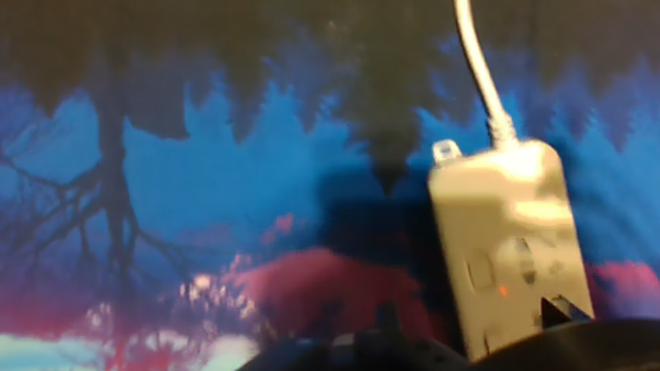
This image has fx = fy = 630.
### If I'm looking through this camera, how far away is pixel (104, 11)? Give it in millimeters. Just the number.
357

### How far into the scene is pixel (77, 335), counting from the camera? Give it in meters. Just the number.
0.386

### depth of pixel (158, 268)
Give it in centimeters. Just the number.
37.9

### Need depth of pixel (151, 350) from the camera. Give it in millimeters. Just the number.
385

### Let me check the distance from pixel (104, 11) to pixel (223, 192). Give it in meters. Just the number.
0.119

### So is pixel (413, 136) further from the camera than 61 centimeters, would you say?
no

